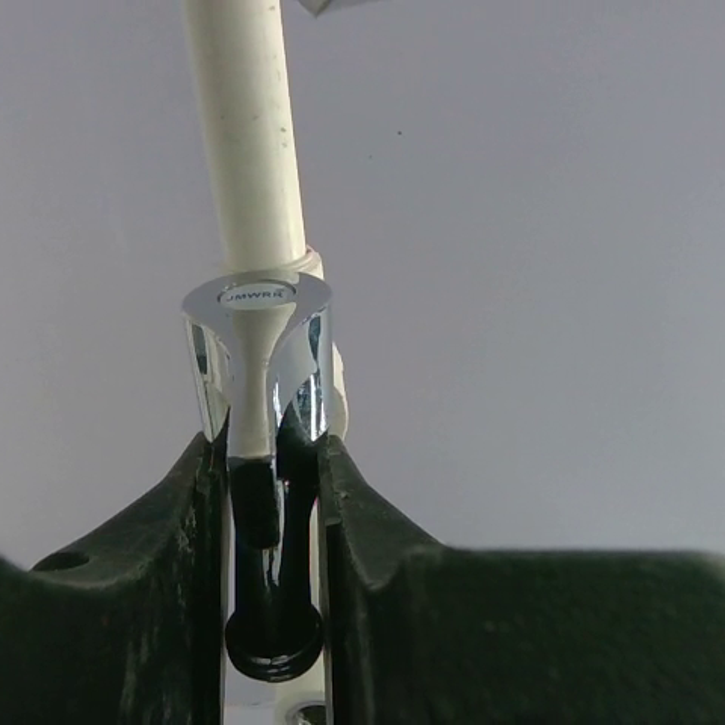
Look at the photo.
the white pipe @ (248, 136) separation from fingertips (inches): 3.0
